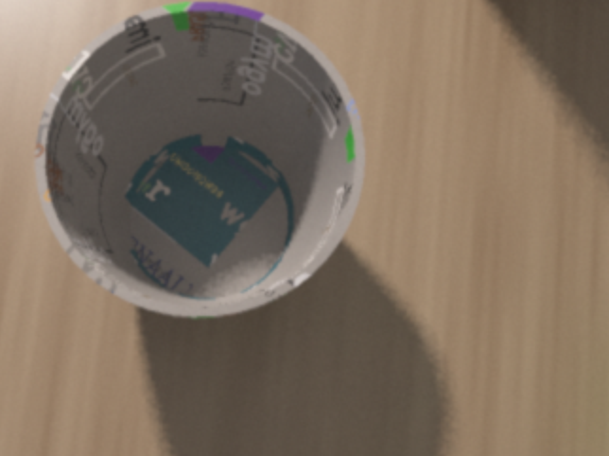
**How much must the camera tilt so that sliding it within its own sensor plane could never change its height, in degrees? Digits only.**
16

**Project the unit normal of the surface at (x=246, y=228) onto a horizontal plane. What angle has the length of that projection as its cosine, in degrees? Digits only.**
90

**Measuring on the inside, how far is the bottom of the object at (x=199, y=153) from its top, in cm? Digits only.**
4.8

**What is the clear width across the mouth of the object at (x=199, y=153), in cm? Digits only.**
6.1

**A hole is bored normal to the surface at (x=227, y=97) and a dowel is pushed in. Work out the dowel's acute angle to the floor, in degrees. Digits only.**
14

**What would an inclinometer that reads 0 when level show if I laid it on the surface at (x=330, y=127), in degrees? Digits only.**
79

